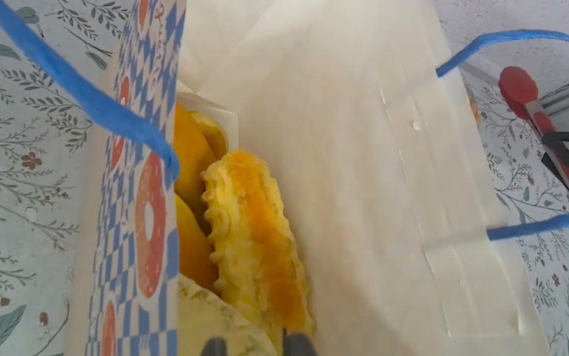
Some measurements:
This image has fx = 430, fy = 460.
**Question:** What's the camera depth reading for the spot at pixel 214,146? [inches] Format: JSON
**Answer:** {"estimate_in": 14.8}

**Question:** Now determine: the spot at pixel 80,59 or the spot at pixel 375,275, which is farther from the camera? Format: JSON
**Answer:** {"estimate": "spot at pixel 80,59"}

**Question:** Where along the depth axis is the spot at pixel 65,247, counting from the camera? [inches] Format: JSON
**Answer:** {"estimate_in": 13.8}

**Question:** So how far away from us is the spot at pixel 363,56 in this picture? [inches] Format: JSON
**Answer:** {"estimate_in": 10.2}

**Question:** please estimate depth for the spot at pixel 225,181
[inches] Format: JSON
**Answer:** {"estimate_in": 12.1}

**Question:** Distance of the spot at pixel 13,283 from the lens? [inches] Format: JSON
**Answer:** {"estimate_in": 12.8}

